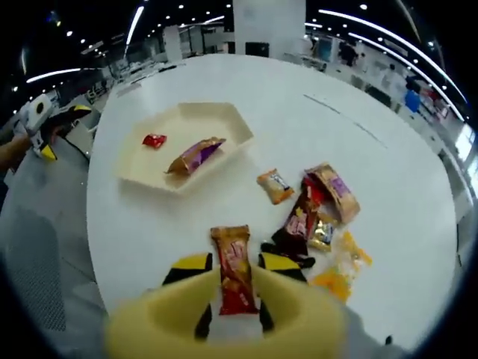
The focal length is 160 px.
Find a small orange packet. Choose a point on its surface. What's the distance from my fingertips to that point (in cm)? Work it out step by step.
Where the fingertips would meet: pixel (248, 248), depth ≈ 12.8 cm
Small orange packet: pixel (275, 185), depth ≈ 17.2 cm
Forward = object depth - fingertip depth = 17.2 - 12.8 = 4.4 cm
Right of the fingertips ≈ 3.3 cm
Down from the fingertips ≈ -5.4 cm
Total distance = √(forward² + right² + down²) = √(4.4² + 3.3² + (-5.4)²) = 7.7 cm
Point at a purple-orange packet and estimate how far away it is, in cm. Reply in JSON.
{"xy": [196, 154], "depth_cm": 18.6}
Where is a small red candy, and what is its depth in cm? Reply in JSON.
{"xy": [154, 139], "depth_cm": 22.9}
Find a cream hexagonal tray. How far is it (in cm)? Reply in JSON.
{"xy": [187, 120], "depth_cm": 27.8}
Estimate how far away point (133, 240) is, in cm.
14.4
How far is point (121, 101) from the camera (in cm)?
49.7
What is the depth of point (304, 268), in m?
0.117
